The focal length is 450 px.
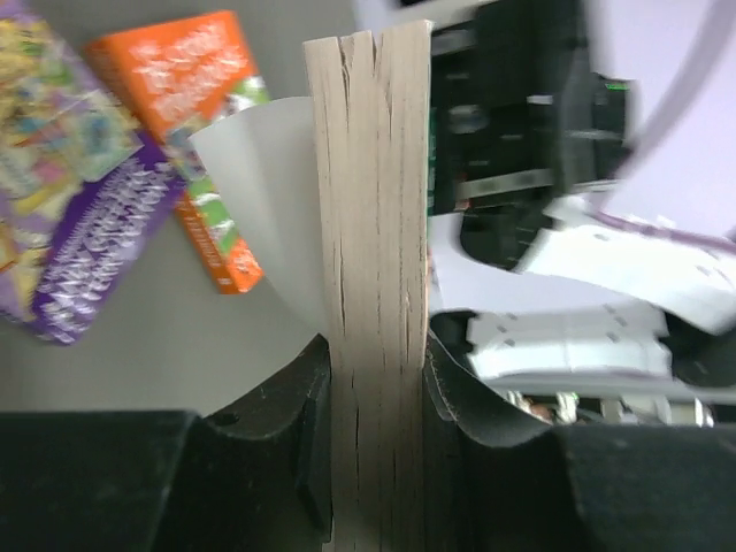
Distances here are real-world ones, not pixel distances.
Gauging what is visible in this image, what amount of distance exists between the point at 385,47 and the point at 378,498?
0.345 ft

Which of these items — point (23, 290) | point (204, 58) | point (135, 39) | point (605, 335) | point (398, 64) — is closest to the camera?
point (398, 64)

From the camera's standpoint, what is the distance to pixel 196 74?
1.099 ft

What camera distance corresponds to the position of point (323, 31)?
0.55 meters

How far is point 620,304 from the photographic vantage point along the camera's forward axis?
1.541ft

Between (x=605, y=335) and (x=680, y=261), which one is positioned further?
(x=605, y=335)

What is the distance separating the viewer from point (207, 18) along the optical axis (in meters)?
0.35

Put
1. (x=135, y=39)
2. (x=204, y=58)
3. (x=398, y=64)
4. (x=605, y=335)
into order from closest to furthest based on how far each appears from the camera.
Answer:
(x=398, y=64)
(x=135, y=39)
(x=204, y=58)
(x=605, y=335)

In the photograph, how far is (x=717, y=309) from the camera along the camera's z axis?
1.203ft

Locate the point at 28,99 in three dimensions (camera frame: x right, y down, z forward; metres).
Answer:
(-0.176, -0.090, 0.226)

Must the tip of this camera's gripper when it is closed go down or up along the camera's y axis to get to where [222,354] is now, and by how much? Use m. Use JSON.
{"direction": "down", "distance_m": 0.045}

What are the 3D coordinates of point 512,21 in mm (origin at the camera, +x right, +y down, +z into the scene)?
(67, -124, 216)

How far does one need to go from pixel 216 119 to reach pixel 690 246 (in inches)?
15.35

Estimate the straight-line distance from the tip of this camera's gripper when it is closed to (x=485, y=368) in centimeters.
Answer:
39.1

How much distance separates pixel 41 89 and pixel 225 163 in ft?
0.58

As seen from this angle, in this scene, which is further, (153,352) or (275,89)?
(275,89)

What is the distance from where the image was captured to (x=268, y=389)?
92mm

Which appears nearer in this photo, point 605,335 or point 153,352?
point 153,352

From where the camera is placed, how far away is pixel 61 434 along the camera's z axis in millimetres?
34

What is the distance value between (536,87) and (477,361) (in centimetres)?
34.6

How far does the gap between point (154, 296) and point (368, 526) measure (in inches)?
10.06

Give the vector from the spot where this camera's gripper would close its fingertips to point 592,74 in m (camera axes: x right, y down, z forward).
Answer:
(0.094, -0.107, 0.043)

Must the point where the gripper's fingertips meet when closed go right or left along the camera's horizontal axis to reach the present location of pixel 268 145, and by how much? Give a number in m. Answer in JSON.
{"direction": "left", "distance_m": 0.030}

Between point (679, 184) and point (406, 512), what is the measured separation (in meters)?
0.76

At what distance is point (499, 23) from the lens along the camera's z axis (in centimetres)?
21.8

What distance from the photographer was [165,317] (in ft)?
1.05

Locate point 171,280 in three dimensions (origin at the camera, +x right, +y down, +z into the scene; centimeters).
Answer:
(-14.7, 0.2, 32.7)
